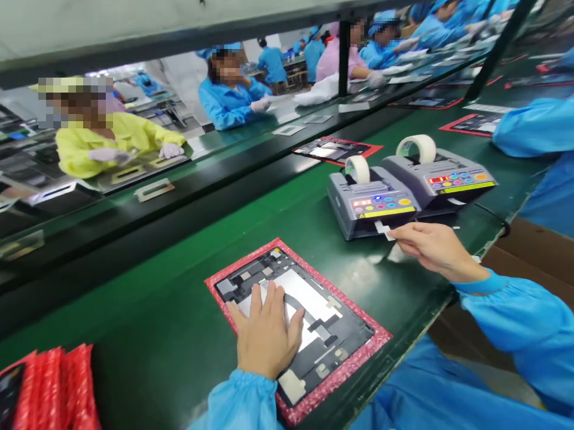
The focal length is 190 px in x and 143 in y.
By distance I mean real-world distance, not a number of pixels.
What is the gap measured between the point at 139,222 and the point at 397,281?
0.715 meters

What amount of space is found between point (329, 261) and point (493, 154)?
0.613m

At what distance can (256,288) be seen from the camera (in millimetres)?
346

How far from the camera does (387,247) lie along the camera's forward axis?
38.7cm

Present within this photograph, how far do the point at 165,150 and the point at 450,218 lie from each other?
1136 mm

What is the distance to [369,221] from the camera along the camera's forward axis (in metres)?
0.318

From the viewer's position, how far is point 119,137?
1007mm

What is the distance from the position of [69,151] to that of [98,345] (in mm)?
1164

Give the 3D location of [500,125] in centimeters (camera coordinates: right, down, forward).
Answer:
(60.2, -33.4, 52.7)

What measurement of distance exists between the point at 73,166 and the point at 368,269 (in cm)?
130.9

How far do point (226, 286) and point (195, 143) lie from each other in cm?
523.6

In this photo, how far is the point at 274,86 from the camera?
146.89 inches

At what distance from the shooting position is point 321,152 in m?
0.709

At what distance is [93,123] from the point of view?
792 millimetres

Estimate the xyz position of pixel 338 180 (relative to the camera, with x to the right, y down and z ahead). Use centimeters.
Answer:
(10.1, -9.0, 37.2)

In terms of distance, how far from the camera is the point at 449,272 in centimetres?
24.2

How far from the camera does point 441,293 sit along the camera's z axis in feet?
0.972

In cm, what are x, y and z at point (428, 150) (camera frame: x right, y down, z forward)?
(26.9, -16.3, 35.6)
